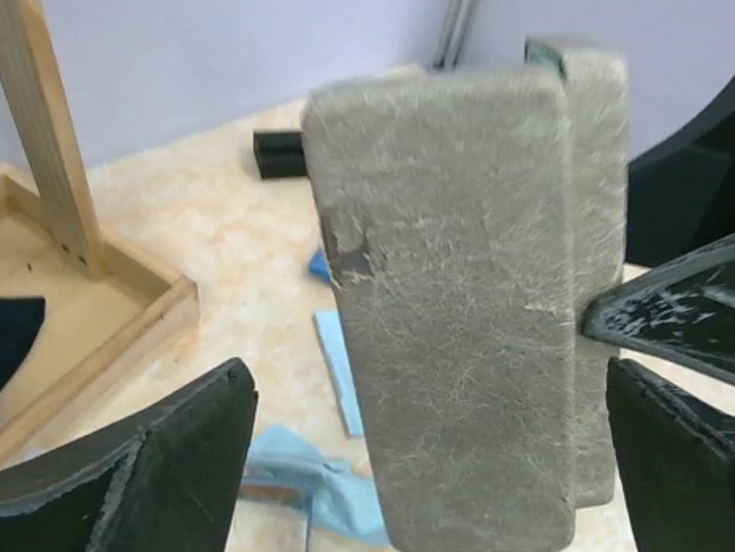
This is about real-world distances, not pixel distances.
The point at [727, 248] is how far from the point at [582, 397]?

6.3 cm

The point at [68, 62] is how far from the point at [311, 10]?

28.8 cm

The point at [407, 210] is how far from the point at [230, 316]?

48.1 cm

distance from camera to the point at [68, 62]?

61.9 cm

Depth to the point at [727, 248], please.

16.2 cm

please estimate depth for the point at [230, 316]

61.3 cm

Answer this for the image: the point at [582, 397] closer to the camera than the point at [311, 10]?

yes

